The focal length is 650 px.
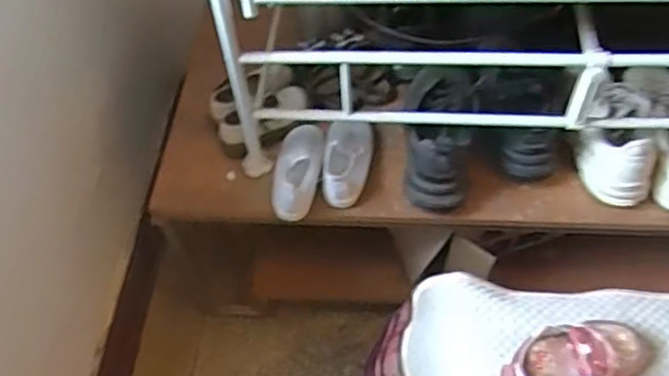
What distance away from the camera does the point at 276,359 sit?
142.0 cm

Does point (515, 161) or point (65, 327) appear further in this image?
point (65, 327)

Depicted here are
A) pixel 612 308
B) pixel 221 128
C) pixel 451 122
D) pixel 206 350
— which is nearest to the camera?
pixel 612 308

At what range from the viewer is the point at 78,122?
1.218 meters

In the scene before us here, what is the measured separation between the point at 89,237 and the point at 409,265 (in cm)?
62.5

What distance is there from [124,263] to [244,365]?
342mm

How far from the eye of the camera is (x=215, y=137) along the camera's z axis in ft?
3.849

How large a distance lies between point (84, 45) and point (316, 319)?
755 millimetres

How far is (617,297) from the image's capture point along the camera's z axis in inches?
32.93

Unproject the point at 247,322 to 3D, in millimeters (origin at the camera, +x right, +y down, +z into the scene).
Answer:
(-196, 303, 1463)

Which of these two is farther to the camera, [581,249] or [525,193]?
[581,249]

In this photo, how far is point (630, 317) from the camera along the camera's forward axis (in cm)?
81.0

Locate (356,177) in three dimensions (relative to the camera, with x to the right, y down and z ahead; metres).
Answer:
(0.036, -0.018, 1.068)

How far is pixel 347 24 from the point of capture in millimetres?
1223

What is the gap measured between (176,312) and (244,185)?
508 millimetres

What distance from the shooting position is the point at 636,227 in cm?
106.5

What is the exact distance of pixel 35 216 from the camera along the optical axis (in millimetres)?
1172

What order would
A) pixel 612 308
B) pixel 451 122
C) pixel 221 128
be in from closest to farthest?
pixel 612 308 → pixel 451 122 → pixel 221 128

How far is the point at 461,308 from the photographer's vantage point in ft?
2.778

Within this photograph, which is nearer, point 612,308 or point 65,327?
point 612,308

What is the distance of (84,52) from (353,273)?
2.414 ft

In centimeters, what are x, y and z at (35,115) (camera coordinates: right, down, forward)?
(-53.6, -13.1, 114.5)

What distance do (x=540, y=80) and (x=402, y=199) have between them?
292 mm
